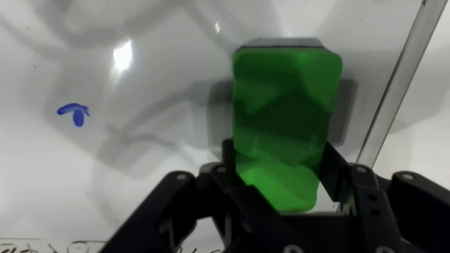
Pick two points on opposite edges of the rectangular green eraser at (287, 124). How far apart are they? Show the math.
Actual span ≈ 5.3 cm
Edge pixels: (233, 124), (328, 125)
Span in pixels = √((328 - 233)² + (125 - 124)²) = 95 px
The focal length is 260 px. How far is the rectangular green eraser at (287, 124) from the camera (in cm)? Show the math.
Depth = focal length × actual span / span in pixels = 260 × 5.3 / 95 = 14.5 cm
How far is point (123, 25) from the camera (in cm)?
14.1
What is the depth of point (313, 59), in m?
0.128
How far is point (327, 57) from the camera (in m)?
0.128
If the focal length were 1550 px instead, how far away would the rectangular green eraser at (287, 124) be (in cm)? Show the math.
Depth = focal length × actual span / span in pixels = 1550 × 5.3 / 95 = 86.5 cm
